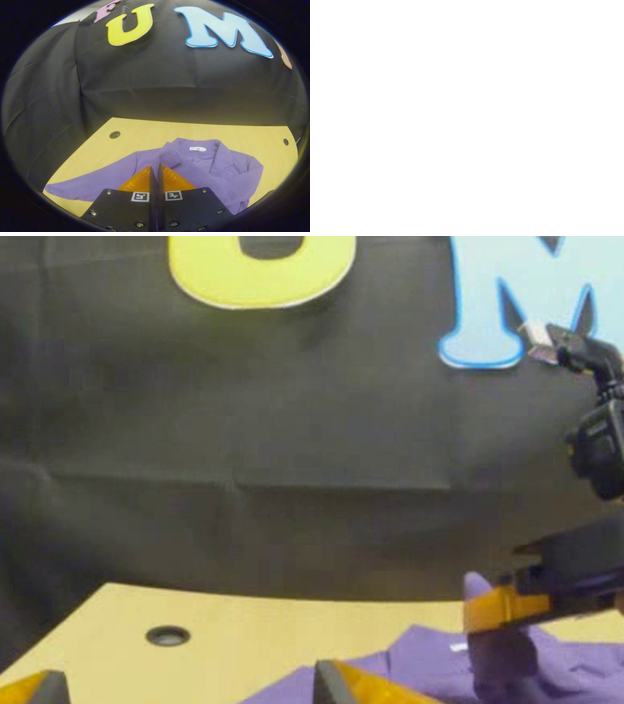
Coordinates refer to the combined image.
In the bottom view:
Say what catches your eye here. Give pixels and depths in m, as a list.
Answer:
- table (129, 663): 0.521 m

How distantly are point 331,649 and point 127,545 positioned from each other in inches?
18.08

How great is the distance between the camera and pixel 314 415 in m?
0.810

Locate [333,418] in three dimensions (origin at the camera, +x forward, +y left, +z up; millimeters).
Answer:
(806, -36, 91)

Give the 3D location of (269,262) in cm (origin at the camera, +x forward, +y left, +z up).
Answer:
(80.4, 5.8, 39.6)

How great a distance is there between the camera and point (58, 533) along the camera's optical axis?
2.927 ft

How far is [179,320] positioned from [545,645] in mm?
797

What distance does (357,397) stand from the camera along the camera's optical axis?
0.800 meters

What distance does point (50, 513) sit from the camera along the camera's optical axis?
2.920 ft

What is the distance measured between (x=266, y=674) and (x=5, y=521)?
696 millimetres

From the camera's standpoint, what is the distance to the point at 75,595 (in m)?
0.907

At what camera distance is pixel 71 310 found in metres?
0.855

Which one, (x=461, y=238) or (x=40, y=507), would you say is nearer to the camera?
(x=461, y=238)

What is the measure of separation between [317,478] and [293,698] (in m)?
0.419

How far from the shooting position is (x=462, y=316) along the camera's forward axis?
75.6cm

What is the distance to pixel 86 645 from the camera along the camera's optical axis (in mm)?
542
